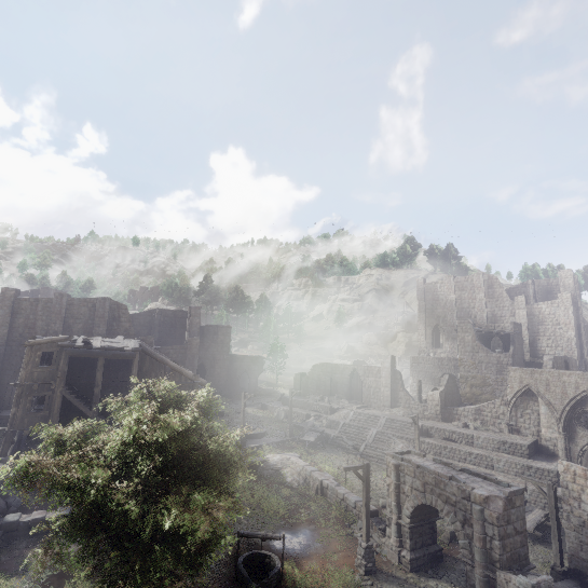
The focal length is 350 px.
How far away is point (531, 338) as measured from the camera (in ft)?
163

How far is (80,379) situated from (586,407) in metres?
39.2

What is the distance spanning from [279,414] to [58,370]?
27217 millimetres

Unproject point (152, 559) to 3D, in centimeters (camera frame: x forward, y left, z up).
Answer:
(949, 384, -714)

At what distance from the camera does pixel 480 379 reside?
4448 centimetres

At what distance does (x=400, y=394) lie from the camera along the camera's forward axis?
40547 millimetres

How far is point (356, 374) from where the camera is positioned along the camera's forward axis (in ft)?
148

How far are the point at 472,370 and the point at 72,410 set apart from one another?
1716 inches

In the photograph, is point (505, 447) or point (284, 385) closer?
point (505, 447)

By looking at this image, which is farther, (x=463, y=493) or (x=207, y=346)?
(x=207, y=346)

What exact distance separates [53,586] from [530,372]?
1417 inches

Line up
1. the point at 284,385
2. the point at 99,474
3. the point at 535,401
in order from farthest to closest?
the point at 284,385
the point at 535,401
the point at 99,474

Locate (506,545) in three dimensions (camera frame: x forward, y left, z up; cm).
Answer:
(1499, -856, -1018)

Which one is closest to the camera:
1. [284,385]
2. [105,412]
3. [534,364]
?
[105,412]

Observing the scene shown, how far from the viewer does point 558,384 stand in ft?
100

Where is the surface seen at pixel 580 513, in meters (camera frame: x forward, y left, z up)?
(16.17, -12.43, -9.51)

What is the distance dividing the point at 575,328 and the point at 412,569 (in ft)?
141

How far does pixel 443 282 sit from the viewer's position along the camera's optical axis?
58740 mm

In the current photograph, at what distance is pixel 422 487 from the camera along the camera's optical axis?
708 inches

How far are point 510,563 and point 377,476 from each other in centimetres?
1509

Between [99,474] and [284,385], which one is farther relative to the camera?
[284,385]

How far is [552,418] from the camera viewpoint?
30918mm

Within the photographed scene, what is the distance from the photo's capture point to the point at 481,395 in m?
44.2
